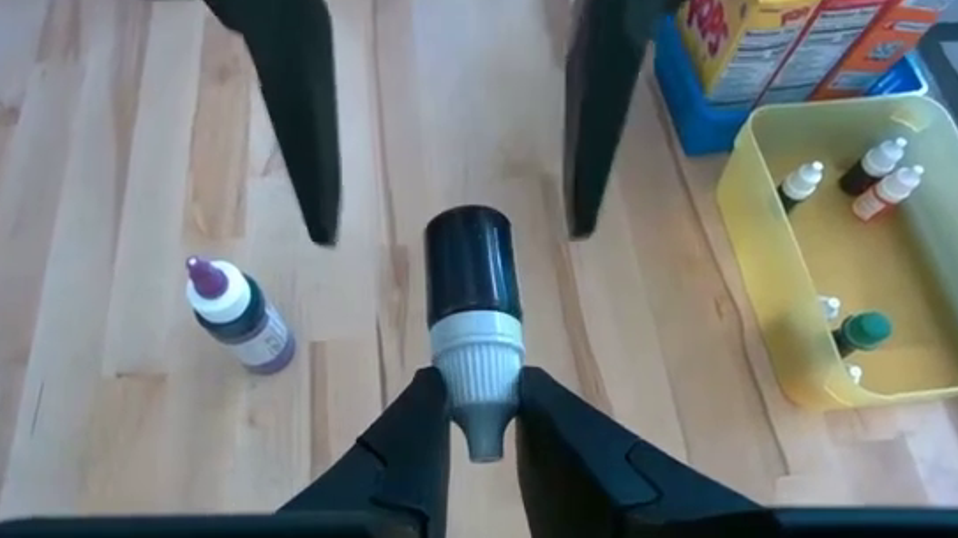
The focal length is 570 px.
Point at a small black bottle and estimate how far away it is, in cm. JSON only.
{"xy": [470, 270], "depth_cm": 11.0}
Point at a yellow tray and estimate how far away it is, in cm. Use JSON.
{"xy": [838, 235], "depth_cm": 38.8}
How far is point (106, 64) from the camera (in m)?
0.455
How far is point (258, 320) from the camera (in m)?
0.295
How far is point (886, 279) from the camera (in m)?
0.374
